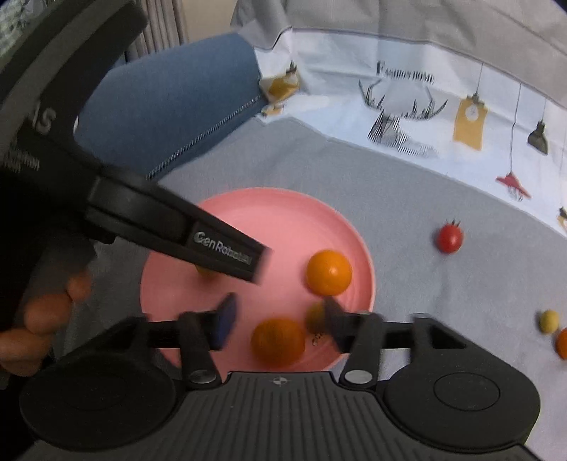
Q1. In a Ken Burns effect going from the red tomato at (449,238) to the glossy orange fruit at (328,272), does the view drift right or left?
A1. left

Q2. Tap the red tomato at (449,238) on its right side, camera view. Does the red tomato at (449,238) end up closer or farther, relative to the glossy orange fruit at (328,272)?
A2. closer

